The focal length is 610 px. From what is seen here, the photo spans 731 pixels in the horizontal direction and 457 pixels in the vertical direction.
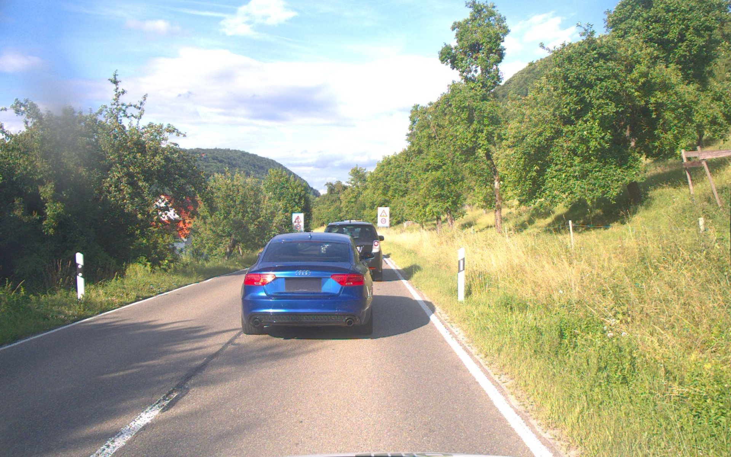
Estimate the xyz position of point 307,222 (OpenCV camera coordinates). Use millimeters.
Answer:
(-7656, -285, 73576)

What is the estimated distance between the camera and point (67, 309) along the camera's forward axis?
10.8 m

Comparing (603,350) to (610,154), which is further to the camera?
(610,154)

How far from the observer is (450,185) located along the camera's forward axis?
129 ft

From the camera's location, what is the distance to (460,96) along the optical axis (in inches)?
1000

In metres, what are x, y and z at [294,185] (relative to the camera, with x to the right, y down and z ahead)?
(-9.45, -4.60, 75.18)

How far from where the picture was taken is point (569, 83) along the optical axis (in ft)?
64.4

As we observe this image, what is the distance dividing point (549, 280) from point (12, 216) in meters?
12.1

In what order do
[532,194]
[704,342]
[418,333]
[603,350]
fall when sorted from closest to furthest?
[603,350] < [704,342] < [418,333] < [532,194]

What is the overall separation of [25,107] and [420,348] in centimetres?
1945

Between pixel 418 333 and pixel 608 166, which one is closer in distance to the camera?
pixel 418 333

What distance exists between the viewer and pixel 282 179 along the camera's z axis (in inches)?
2936

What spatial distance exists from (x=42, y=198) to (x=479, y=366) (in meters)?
13.7

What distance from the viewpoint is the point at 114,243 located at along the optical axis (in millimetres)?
24045

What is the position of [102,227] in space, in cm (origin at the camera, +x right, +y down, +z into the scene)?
(-945, 9, 2160)

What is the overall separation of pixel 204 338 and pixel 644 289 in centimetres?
644

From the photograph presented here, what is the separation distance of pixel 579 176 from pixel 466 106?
6.24 metres

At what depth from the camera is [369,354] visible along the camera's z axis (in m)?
7.42

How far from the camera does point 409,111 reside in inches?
1699

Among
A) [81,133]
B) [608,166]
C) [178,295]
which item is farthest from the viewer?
[81,133]

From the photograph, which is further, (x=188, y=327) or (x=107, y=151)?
(x=107, y=151)

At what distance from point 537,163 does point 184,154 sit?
14.0 metres

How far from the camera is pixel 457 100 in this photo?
2514cm
